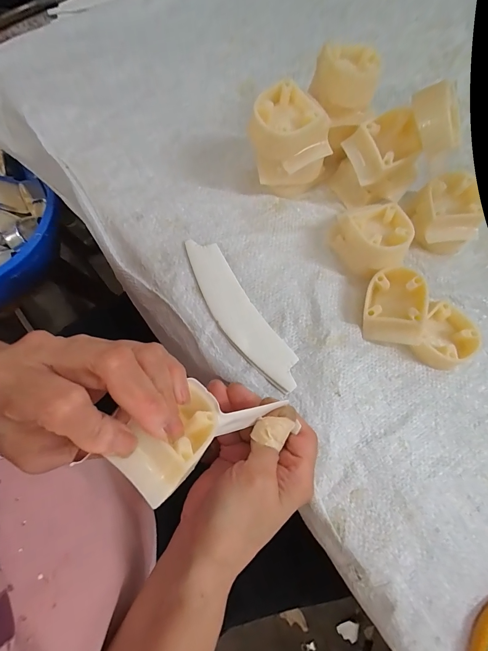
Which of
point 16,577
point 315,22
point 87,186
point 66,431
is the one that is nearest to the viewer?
point 66,431

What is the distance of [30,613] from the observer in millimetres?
175

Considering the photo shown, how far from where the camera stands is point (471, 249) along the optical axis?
0.297 m

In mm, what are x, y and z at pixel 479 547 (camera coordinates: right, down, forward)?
(176, 166, 228)

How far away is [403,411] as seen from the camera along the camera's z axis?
25.3cm

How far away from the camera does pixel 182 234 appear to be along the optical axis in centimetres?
28.6

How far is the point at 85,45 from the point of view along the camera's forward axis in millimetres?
332

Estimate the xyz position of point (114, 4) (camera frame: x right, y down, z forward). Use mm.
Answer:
(-151, -374, 355)

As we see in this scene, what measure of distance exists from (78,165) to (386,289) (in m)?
0.312

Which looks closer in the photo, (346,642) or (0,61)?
(0,61)

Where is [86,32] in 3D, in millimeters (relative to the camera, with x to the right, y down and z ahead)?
(-174, -324, 337)

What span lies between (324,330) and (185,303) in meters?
0.124

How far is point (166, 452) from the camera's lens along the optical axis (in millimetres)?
144

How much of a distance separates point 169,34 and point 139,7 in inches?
2.42

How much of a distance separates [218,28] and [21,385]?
0.450 m

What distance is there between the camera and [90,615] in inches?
7.61

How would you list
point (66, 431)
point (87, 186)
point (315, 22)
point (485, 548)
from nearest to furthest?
point (66, 431) → point (485, 548) → point (87, 186) → point (315, 22)

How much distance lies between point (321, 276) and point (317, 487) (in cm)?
17.6

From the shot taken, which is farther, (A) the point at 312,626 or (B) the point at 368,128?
(A) the point at 312,626

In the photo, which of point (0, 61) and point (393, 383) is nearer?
point (393, 383)

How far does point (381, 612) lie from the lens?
0.224 m

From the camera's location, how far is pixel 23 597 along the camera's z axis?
17.5 cm

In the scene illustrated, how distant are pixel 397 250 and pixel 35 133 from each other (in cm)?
35.3
